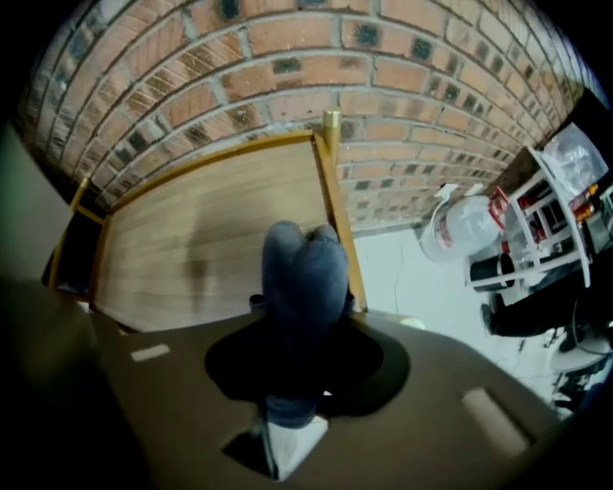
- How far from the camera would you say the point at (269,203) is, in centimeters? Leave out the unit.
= 15.7
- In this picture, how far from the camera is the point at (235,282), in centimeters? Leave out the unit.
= 12.8
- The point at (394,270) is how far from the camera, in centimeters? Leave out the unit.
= 81.1
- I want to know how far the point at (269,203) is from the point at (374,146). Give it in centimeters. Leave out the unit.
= 30.4
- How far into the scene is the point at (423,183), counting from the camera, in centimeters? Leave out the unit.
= 41.5
